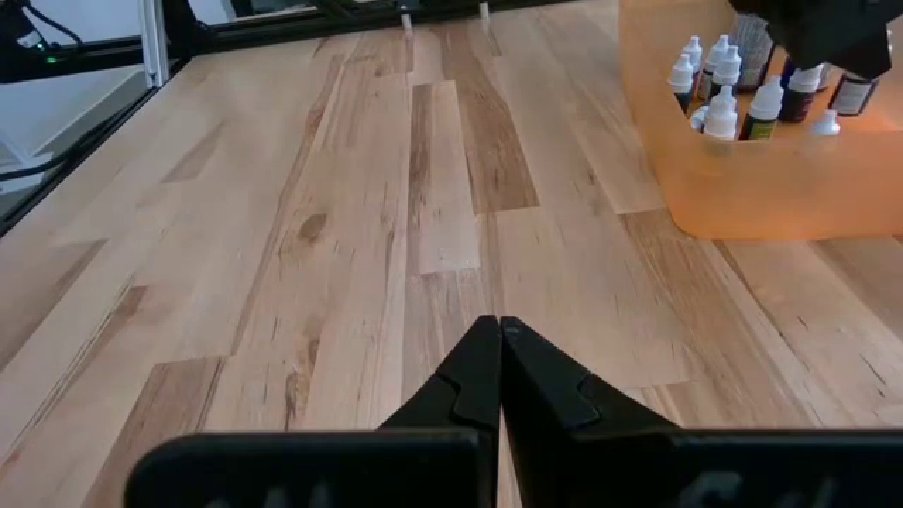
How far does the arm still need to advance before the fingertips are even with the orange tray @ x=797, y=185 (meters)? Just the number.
0.133
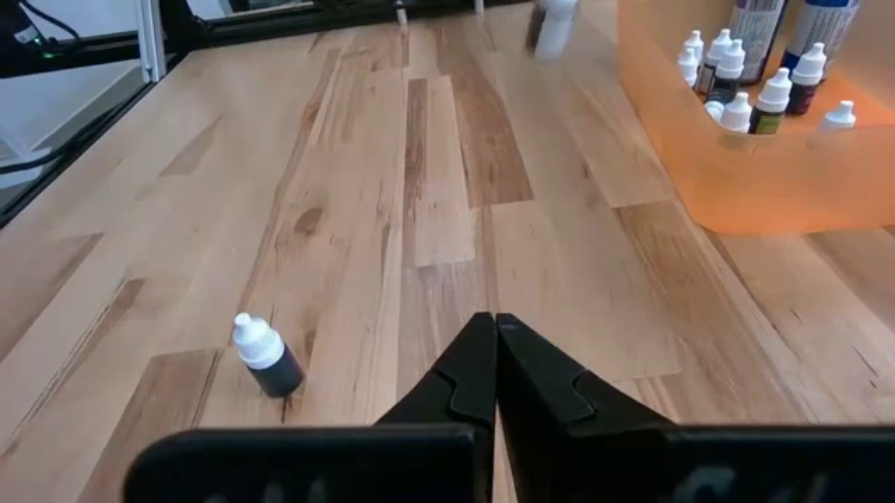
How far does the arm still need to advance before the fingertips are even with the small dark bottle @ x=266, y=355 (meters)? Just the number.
0.070
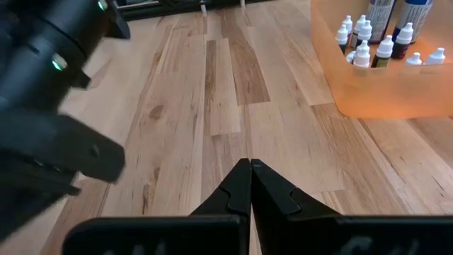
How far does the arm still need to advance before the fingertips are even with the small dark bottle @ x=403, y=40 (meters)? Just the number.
0.245
